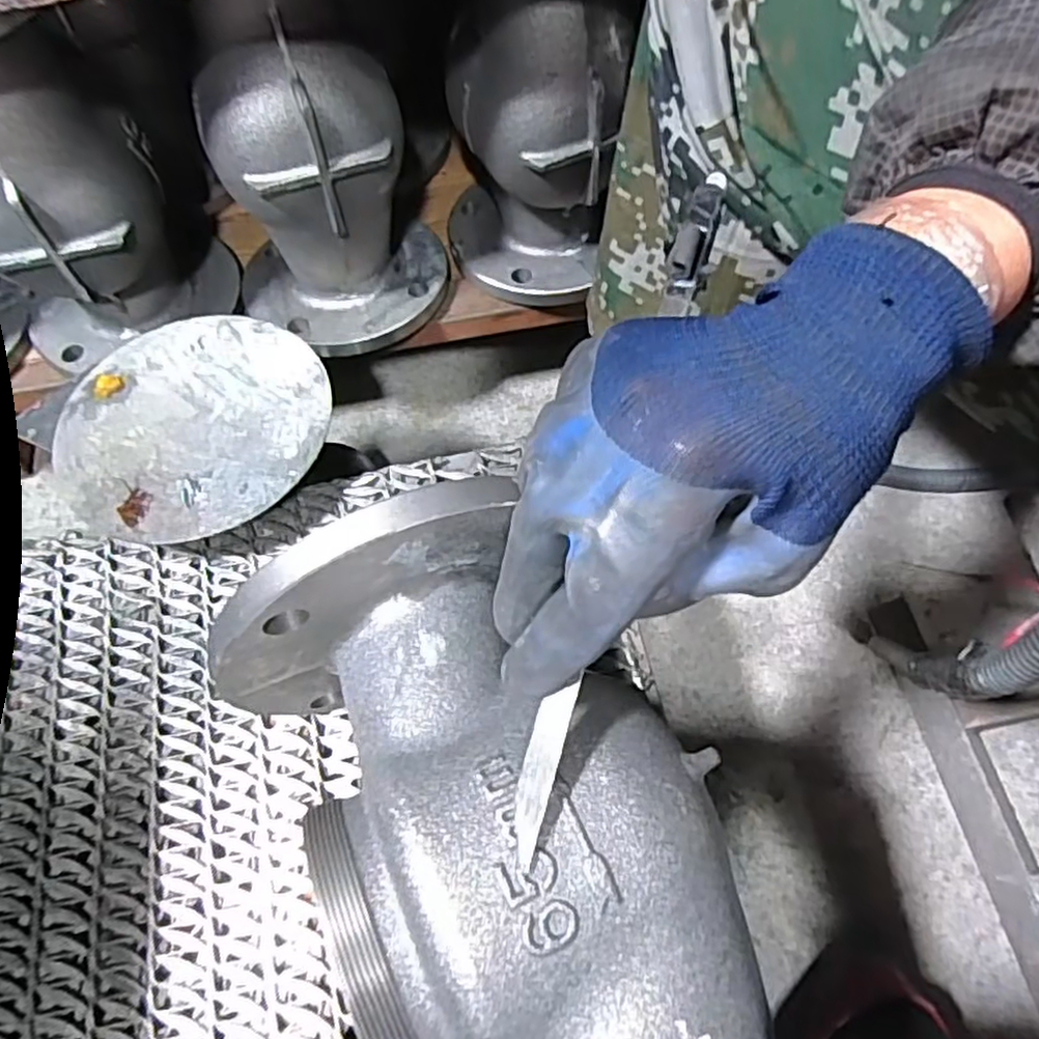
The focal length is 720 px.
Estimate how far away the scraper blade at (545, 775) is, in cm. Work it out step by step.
Edges: (577, 679), (523, 875)
Physical size ≈ 6.5 cm
Apparent size = sqrt((577 - 523)^2 + (875 - 679)^2) = 203 px
Depth = focal length * physical size / apparent size = 720 * 6.5 / 203 = 23.1 cm
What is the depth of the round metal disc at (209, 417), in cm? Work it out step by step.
Edges: (55, 427), (329, 427)
Physical size ≈ 17.1 cm
Apparent size = 329 - 55 = 274 px
Depth = focal length * physical size / apparent size = 720 * 17.1 / 274 = 44.9 cm
